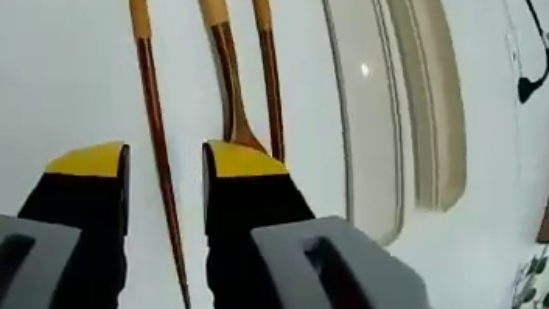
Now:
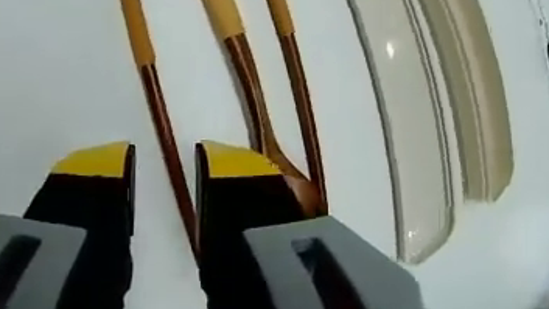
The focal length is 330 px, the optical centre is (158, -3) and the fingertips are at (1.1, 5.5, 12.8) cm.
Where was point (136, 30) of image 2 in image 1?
[137, 9]
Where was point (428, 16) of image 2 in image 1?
[398, 35]
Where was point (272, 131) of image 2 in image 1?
[244, 110]
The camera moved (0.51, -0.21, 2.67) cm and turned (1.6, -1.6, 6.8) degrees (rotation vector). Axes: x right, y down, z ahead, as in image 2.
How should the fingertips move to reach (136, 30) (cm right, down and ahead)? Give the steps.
Same point in image 1: (137, 9)
Lens distortion: too large to triangulate
Depth ~ 15.9 cm
Right of the camera = (x - centre x) * depth / focal length = (136 - 158) * 15.9 / 330 = -1.1 cm
Down from the camera = (y - centre y) * depth / focal length = (30 - (-3)) * 15.9 / 330 = 1.6 cm
From the fingertips = (right, down, depth) - fingertips = (-1.1, 1.6, 15.9) - (1.1, 5.5, 12.8) = (-2.2, -3.9, 3.1) cm
Between the fingers? no
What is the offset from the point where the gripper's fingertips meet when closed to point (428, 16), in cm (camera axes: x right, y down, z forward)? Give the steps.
Same point in image 1: (398, 35)
Lens distortion: too large to triangulate
Depth ~ 17.8 cm
Right of the camera ~ 19.4 cm
Down from the camera ~ 1.4 cm
From the fingertips = (right, down, depth) - fingertips = (19.4, 1.4, 17.8) - (1.1, 5.5, 12.8) = (18.3, -4.1, 5.0) cm
Between the fingers? no
